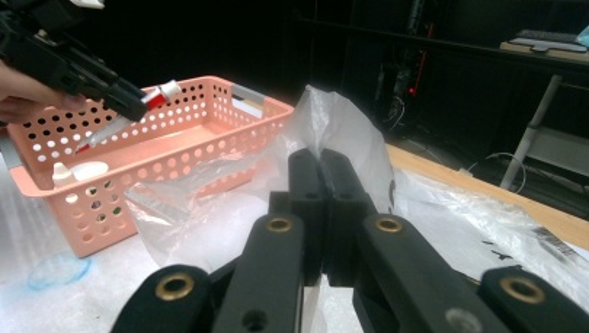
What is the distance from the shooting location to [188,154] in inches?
12.66

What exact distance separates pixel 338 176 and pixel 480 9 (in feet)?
6.536

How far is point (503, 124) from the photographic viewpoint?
1.514 metres

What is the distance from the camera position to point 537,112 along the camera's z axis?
1.339 meters

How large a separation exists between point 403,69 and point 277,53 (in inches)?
32.57

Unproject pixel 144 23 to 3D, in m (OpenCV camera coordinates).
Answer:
(-0.505, -0.480, 1.048)

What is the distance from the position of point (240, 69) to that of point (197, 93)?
947 millimetres

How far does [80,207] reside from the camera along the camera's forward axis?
26.3cm

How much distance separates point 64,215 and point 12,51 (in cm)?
14.5

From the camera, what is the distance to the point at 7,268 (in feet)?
0.906

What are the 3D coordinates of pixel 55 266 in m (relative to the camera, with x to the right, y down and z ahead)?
(-0.216, 0.091, 0.280)

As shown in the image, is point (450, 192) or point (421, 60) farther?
point (421, 60)

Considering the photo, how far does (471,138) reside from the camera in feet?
5.517

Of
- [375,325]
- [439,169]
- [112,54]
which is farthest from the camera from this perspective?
[112,54]

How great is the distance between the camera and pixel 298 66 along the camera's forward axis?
1.474 meters

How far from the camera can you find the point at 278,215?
0.074 metres

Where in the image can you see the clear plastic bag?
[339, 128]

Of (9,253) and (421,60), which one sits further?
(421,60)
